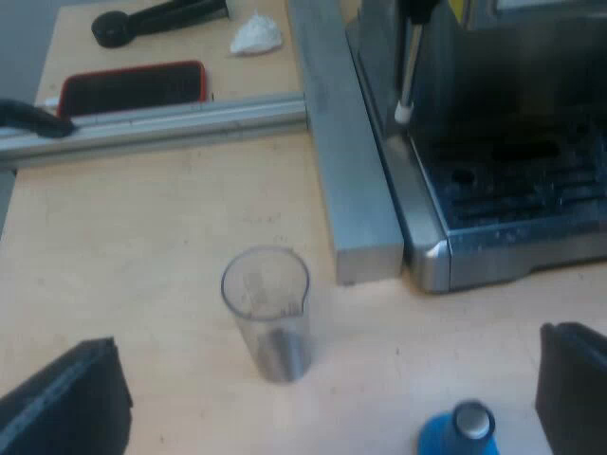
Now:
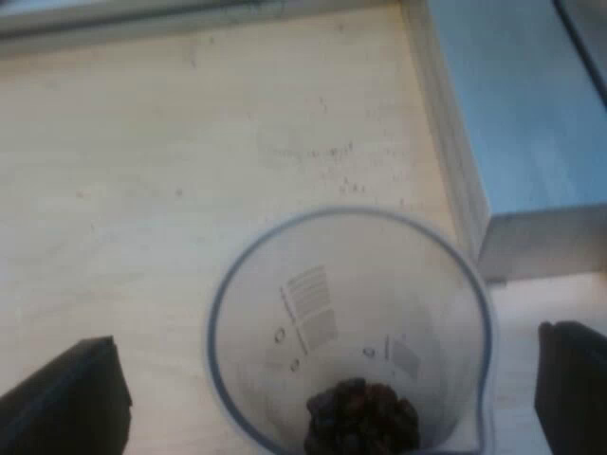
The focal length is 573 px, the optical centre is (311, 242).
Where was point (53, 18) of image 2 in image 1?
[105, 142]
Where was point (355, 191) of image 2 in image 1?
[281, 240]
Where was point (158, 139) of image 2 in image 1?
[171, 213]
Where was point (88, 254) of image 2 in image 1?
[136, 276]
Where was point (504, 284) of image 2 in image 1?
[353, 285]
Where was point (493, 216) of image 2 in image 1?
[337, 251]
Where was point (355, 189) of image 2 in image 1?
[281, 238]
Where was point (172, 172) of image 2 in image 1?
[180, 231]
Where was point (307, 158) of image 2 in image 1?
[255, 223]
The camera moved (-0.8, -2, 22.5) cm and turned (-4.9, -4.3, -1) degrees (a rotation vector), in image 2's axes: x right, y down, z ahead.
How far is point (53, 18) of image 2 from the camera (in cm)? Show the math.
Same point in image 1: (105, 142)
Lens distortion: small
Without the rotation = (105, 142) rotated by (4.9, 4.3, 1) degrees = (151, 90)
Disparity in x = 151 − 53 = 98 px
Pixels from centre = 151 − 311 = -160 px
Depth = (focal length × move right − pixels from centre × move ahead) ÷ disparity = (573 × (-0.8) − (-160) × 22.5) ÷ 98 = (-458.4 − (-3600)) ÷ 98 = 3141.6 ÷ 98 = 32.1 cm
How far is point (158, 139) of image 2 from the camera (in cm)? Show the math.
Same point in image 1: (171, 213)
Lens distortion: small
Without the rotation = (171, 213) rotated by (4.9, 4.3, 1) degrees = (216, 162)
Disparity in x = 216 − 158 = 58 px
Pixels from centre = 216 − 311 = -95 px
Depth = (focal length × move right − pixels from centre × move ahead) ÷ disparity = (573 × (-0.8) − (-95) × 22.5) ÷ 58 = (-458.4 − (-2137.5)) ÷ 58 = 1679.1 ÷ 58 = 28.9 cm
